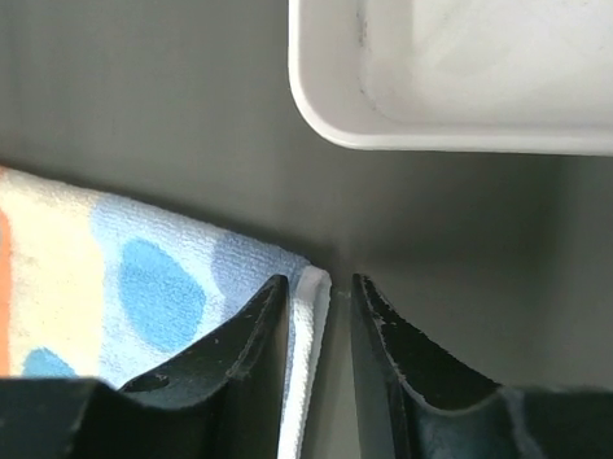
The z-distance from the camera to the spot at pixel (441, 320) is 14.7 centimetres.
Between the spot at pixel (556, 166) and the spot at pixel (410, 243), the greater distance from the camera belongs to the spot at pixel (410, 243).
In camera coordinates, the spot at pixel (454, 18) has a depth of 12.0 centimetres.
From the camera's viewpoint, the farther of the spot at pixel (439, 184) and the spot at pixel (590, 82) is the spot at pixel (439, 184).
The distance separating the spot at pixel (556, 166) and the spot at pixel (439, 184) is roughly 3.1 centimetres.
From the viewpoint of this photo, the spot at pixel (242, 332) is 9.9 centimetres away.
